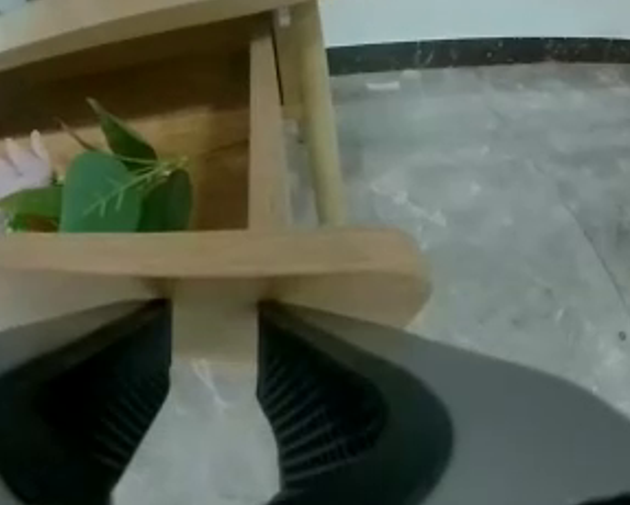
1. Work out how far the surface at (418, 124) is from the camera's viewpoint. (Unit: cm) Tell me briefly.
Somewhere near 83 cm.
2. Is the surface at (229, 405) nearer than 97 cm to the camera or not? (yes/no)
Yes
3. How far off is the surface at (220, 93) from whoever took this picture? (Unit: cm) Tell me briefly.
Around 27 cm.
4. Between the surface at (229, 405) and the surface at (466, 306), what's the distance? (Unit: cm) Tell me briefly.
I'd say 37 cm.
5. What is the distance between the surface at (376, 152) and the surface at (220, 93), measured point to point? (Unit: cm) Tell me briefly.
55 cm or so.
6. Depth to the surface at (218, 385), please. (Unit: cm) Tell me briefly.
Approximately 47 cm.
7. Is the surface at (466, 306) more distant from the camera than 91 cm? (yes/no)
No
